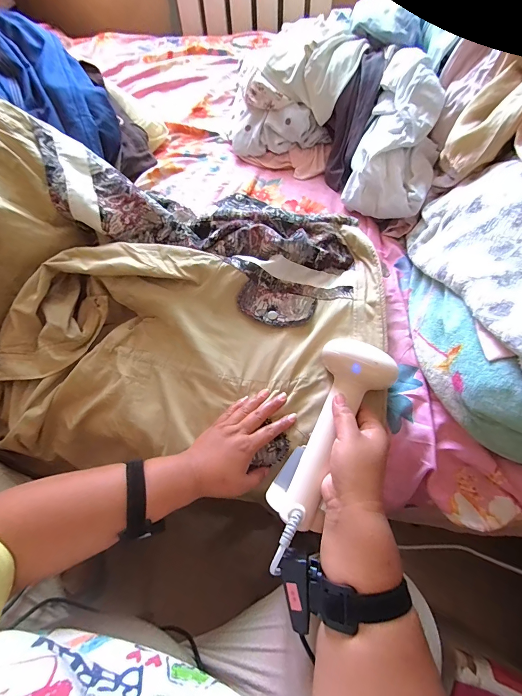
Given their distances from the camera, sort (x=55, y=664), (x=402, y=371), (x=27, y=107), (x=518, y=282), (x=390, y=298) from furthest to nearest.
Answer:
(x=27, y=107) → (x=390, y=298) → (x=402, y=371) → (x=518, y=282) → (x=55, y=664)

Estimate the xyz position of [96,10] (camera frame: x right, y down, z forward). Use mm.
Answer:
(-741, -1521, 1474)

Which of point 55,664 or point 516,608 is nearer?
point 55,664

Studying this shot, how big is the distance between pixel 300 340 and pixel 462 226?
0.935 ft

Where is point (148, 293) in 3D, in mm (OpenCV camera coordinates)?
(-182, -87, 529)

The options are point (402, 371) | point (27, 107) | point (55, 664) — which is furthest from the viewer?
point (27, 107)

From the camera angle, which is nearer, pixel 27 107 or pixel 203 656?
pixel 203 656

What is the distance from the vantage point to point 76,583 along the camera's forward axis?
2.345 ft

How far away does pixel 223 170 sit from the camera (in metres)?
0.773

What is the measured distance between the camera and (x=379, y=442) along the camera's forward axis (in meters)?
0.348

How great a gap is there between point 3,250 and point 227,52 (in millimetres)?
1063

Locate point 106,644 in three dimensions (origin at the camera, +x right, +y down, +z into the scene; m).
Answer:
(-0.147, 0.282, 0.311)

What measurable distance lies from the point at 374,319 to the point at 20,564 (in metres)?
0.514

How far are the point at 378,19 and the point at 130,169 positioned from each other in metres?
0.600

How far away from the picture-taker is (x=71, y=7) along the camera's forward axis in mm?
1444

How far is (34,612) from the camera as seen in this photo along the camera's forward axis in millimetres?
425

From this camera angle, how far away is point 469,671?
0.488 metres

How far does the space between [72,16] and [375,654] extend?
2.321 metres

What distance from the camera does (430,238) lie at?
1.742 ft

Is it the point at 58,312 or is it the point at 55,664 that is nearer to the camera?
the point at 55,664

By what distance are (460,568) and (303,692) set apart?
2.255 feet

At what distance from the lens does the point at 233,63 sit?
3.346 ft

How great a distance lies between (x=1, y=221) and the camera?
1.505ft
